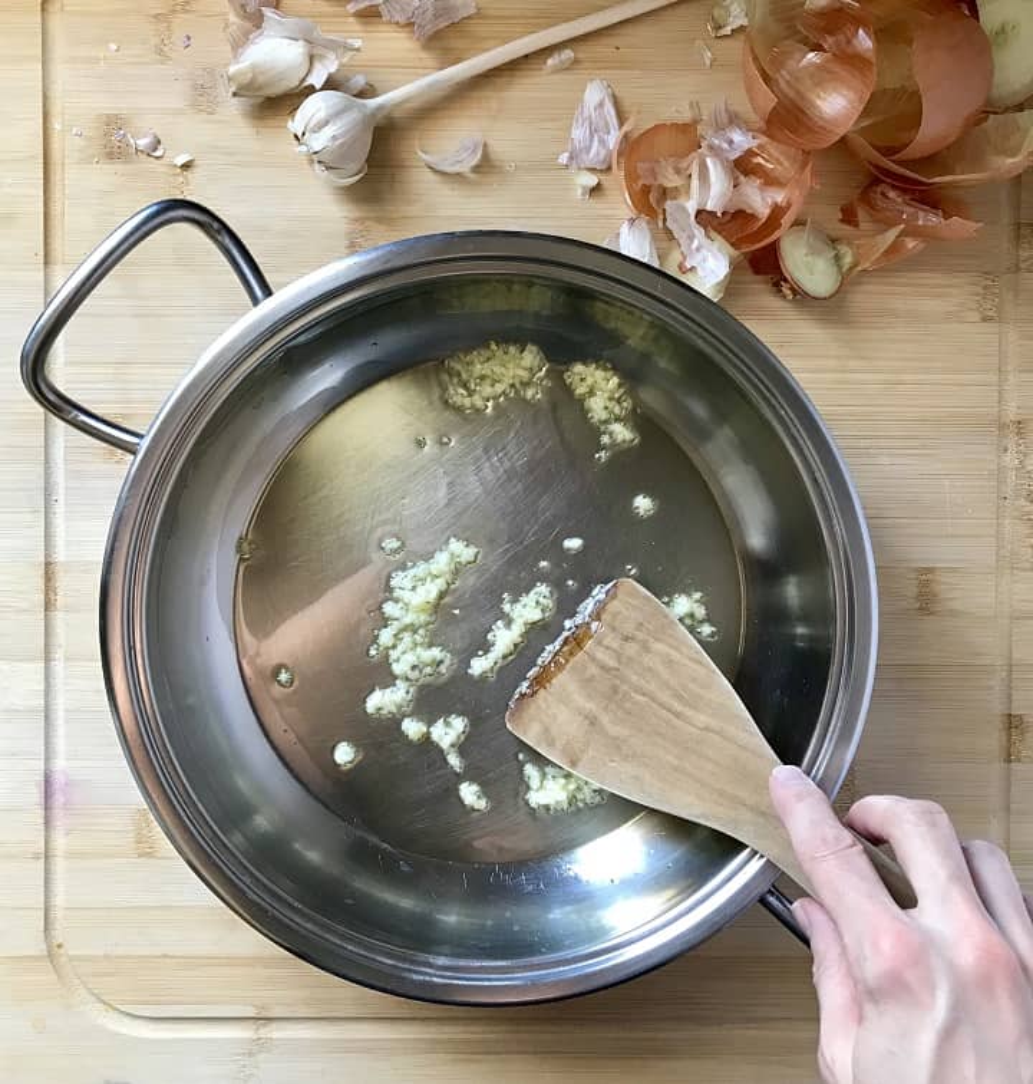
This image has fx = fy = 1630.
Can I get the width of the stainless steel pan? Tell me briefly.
It measures about 0.28 m.

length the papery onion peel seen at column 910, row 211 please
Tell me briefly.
Probably 0.05 m.

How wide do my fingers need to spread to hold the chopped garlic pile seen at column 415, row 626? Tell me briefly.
Something like 0.03 m.

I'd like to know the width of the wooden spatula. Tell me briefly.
About 0.06 m.

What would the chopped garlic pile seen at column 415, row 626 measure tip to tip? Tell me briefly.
0.07 m.

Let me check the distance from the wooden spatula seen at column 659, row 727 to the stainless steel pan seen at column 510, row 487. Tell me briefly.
Roughly 0.11 m in a straight line.

